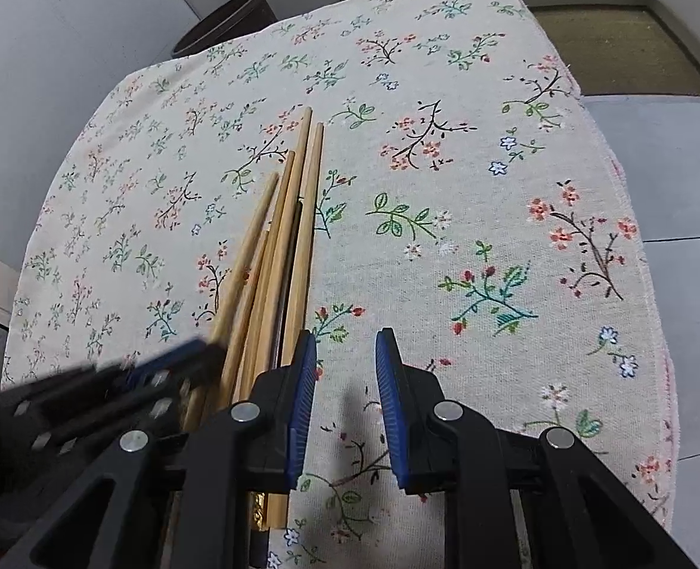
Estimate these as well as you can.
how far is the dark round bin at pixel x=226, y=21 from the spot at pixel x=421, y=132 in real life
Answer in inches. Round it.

Close to 24 in.

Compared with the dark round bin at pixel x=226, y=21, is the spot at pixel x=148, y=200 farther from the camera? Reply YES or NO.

NO

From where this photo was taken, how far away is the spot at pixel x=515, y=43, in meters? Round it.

I'd estimate 0.19 m.

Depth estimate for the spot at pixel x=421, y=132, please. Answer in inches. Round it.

Close to 8 in.

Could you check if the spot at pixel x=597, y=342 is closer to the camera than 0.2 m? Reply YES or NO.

YES

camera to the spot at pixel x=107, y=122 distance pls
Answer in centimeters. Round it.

It's roughly 41 cm from the lens.

